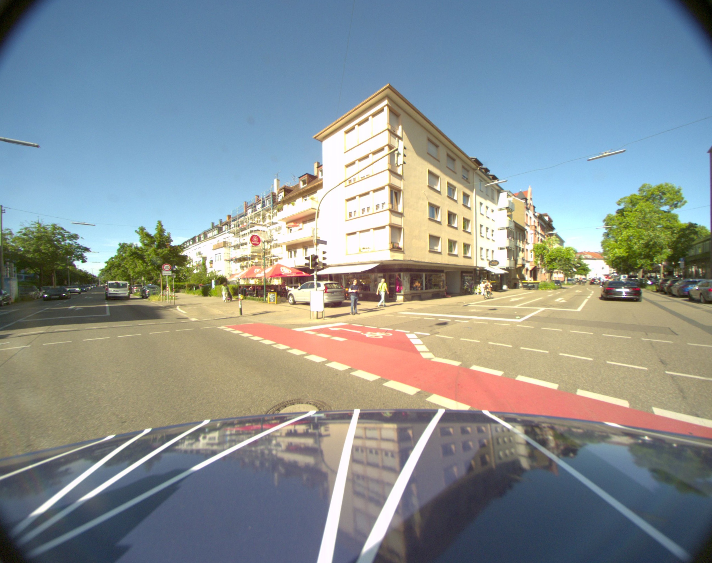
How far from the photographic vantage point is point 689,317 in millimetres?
10740

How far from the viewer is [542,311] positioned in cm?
1280

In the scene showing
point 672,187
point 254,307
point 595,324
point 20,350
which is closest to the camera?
point 20,350

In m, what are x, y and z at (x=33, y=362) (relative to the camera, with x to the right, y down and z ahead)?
(-7.02, 1.69, 5.42)

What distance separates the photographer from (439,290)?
22270 millimetres

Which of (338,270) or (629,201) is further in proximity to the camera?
(629,201)

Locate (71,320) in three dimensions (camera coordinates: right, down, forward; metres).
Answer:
(-13.50, 1.70, 11.81)

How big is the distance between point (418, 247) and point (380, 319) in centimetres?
1022

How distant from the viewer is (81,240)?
3903cm

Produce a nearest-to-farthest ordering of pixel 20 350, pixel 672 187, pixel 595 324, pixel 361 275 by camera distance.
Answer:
pixel 20 350 < pixel 595 324 < pixel 361 275 < pixel 672 187

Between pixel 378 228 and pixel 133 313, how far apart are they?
16.2 metres

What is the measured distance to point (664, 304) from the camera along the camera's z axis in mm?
15187

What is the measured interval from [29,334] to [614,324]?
20.7 m

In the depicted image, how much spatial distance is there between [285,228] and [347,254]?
13490 mm

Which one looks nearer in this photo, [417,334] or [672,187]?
[417,334]

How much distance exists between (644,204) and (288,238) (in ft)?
173

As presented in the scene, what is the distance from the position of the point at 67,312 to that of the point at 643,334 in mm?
27173

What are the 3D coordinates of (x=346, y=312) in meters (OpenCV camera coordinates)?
(-0.59, 1.55, 13.93)

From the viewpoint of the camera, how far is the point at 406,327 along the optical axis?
9.39m

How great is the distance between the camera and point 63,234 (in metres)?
38.3

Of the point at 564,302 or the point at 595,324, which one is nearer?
the point at 595,324

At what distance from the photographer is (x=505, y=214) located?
114ft

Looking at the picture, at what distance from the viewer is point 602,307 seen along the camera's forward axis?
45.9 feet
